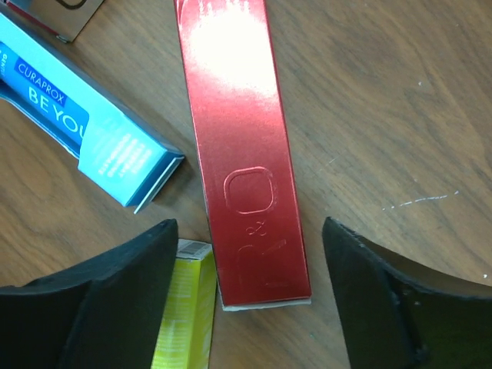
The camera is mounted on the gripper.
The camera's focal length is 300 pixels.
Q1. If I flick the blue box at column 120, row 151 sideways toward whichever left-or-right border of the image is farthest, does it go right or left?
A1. right

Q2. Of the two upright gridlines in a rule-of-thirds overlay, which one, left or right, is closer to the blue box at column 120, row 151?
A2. left

